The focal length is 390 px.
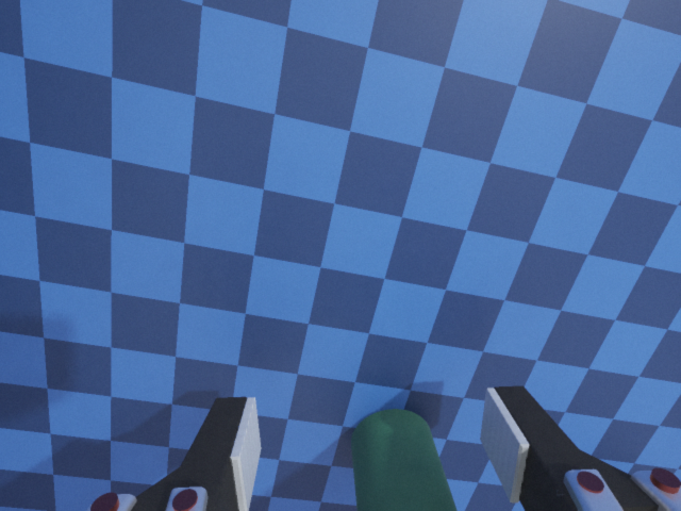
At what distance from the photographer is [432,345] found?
0.127 meters

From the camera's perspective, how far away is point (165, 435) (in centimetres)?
13.5

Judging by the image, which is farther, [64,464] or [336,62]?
[64,464]

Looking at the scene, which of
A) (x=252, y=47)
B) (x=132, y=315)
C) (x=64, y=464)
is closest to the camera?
(x=252, y=47)

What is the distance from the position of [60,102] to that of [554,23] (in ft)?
0.402

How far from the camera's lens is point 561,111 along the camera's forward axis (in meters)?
0.101

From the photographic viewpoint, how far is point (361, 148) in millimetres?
102

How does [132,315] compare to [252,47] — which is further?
[132,315]

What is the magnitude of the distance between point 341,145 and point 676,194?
0.098 metres

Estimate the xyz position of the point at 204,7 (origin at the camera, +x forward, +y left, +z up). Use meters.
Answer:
(0.089, 0.031, 0.057)

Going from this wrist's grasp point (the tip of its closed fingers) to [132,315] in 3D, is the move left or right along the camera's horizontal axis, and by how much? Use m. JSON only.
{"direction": "left", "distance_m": 0.072}

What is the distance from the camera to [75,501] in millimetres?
145

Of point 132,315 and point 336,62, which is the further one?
point 132,315

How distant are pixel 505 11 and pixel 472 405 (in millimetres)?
121

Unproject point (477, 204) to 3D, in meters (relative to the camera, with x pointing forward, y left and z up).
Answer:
(0.110, -0.039, 0.014)

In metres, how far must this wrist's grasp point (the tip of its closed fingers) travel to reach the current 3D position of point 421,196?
0.064

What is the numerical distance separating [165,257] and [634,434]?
180 mm

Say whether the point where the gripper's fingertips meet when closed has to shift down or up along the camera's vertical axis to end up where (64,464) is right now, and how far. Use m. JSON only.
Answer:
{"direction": "down", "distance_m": 0.029}

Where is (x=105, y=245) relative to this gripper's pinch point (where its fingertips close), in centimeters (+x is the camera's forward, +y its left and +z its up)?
(0.0, 7.5, 4.9)

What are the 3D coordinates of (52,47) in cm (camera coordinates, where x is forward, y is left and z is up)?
(9.0, 6.7, 4.9)

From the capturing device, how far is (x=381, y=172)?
0.105m

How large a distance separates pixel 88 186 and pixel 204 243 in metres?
0.033

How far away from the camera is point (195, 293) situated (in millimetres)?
116

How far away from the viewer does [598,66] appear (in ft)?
0.321

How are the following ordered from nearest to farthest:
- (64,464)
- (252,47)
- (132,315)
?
(252,47) < (132,315) < (64,464)

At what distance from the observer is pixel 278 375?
128 mm
